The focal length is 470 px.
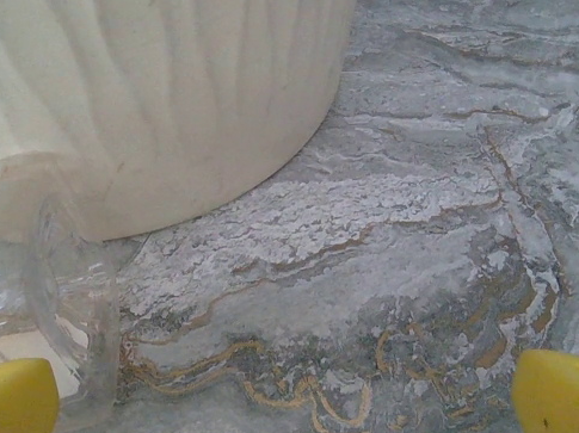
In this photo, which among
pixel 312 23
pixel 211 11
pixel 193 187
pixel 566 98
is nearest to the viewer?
pixel 211 11

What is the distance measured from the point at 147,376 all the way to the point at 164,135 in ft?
0.241

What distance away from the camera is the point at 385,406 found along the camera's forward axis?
13.9cm

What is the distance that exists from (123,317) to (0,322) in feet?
0.199

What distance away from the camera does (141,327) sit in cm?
15.1

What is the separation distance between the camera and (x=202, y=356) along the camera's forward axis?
0.147 m

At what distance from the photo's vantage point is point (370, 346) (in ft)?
0.490

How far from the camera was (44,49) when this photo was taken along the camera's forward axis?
9.8 cm

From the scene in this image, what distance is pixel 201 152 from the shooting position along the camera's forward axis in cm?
14.4

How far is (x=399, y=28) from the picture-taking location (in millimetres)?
245

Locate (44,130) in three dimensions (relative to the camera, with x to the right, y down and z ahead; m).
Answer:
(-0.063, -0.022, 0.118)

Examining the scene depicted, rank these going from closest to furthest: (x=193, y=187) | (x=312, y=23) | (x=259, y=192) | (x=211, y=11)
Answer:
(x=211, y=11) → (x=312, y=23) → (x=193, y=187) → (x=259, y=192)

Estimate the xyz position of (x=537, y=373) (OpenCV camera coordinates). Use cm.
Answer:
(4.6, 2.9, 8.8)

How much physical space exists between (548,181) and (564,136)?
2.9 centimetres

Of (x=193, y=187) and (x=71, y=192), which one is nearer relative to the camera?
(x=71, y=192)

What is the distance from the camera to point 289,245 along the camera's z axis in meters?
0.170

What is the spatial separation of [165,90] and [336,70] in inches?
3.30

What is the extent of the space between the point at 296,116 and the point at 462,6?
0.154 meters

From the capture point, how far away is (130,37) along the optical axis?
0.334 ft

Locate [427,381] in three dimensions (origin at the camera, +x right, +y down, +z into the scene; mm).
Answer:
(42, 50, 144)

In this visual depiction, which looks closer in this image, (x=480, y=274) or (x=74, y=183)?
(x=74, y=183)

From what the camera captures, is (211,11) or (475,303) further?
(475,303)

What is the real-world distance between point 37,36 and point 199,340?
0.321 ft
